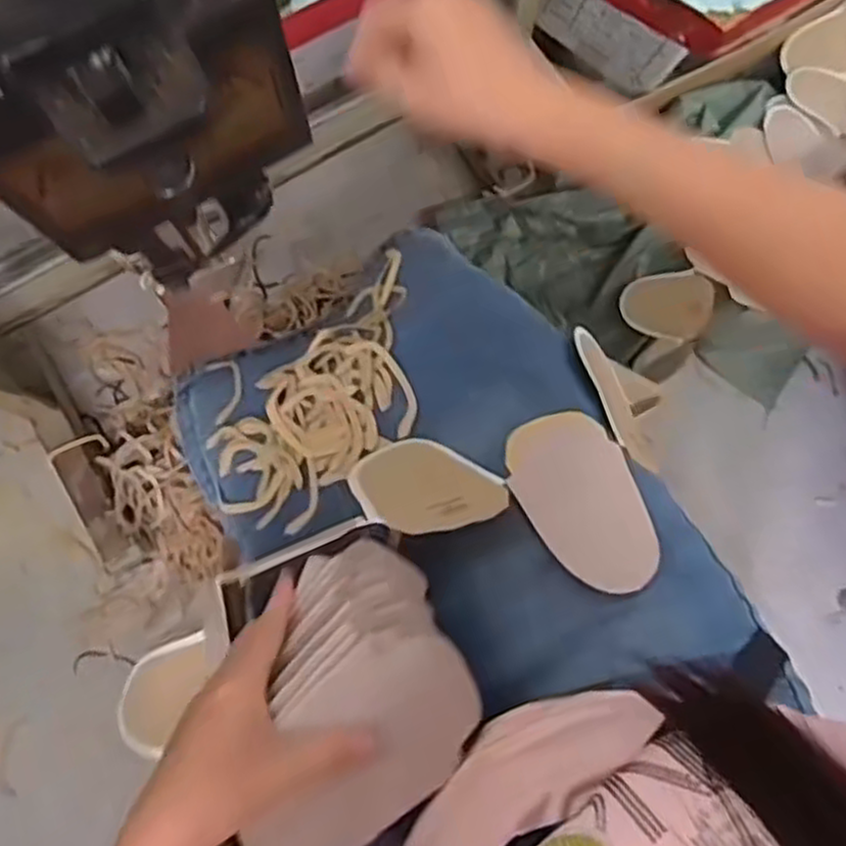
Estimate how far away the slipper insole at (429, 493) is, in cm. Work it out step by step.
Edge pixels: (366, 518), (503, 479)
Real span ≈ 9.8 cm
Apparent span = √((503 − 366)² + (518 − 479)²) = 142 px
Focal length ≈ 770 px
Depth = focal length × real span / apparent span = 770 × 9.8 / 142 = 53.1 cm
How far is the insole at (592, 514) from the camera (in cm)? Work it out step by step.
Edge pixels: (535, 419), (642, 589)
Real span ≈ 14.1 cm
Apparent span = √((642 − 535)² + (589 − 419)²) = 201 px
Depth = focal length × real span / apparent span = 770 × 14.1 / 201 = 54.0 cm
